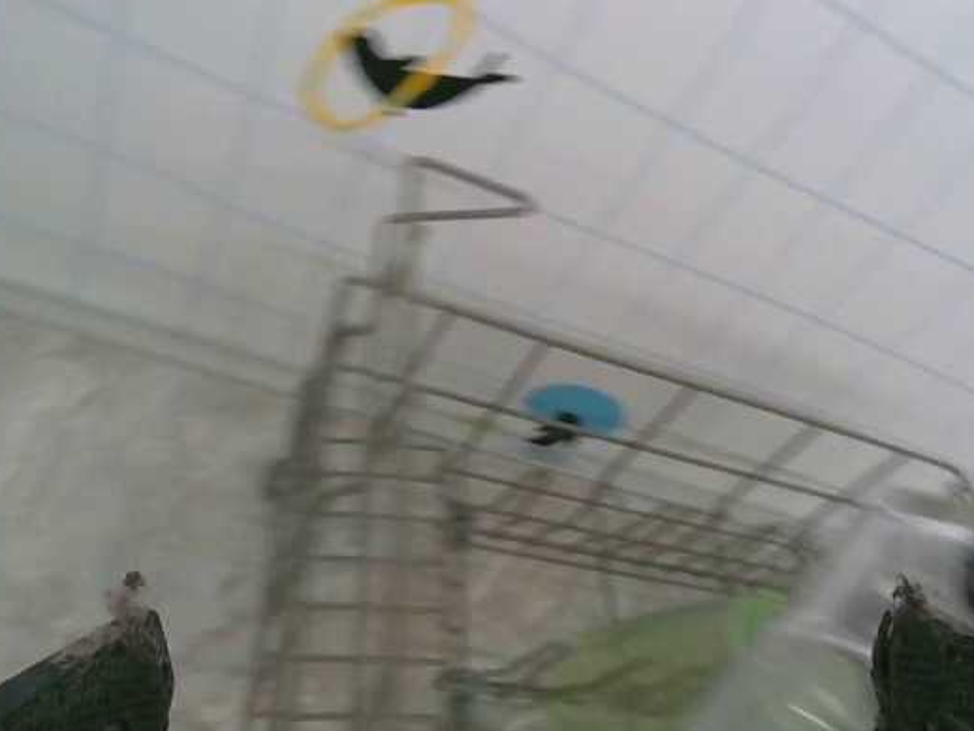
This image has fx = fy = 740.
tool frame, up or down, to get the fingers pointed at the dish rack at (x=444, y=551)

In the gripper frame, pointing straight at the dish rack at (x=444, y=551) requires the gripper to move down.

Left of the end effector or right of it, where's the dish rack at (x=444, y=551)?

In the photo, the dish rack is found to the left of the gripper.

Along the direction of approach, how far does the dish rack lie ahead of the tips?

Only counting the approach direction, the dish rack is forward of the fingertip plane by 327mm.

